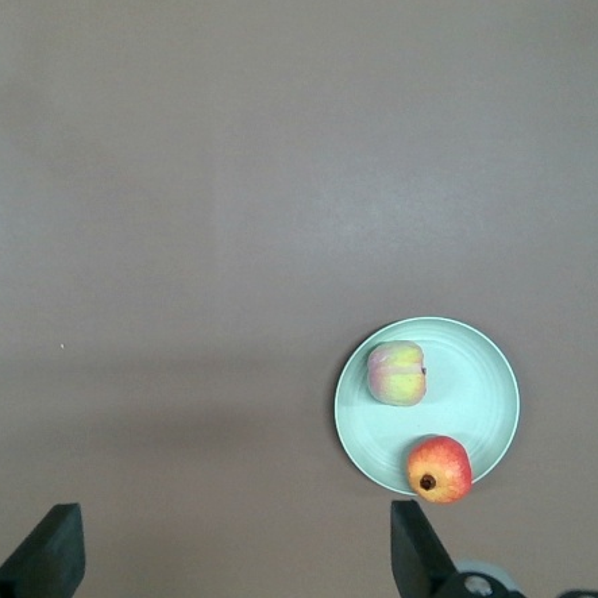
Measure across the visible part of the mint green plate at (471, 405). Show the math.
Real size ≈ 22.2 cm
Opposite edges: (337, 423), (516, 384)
Apparent size = √((516 - 337)² + (423 - 384)²) = 183 px
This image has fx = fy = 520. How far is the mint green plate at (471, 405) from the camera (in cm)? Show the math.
Distance from the camera = focal length × real size / apparent size = 520 × 22.2 / 183 = 63.1 cm
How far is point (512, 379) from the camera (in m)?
0.629
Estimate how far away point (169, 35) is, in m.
0.631
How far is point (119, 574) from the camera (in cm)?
70.6
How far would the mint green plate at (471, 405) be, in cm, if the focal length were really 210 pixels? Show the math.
Distance from the camera = focal length × real size / apparent size = 210 × 22.2 / 183 = 25.5 cm
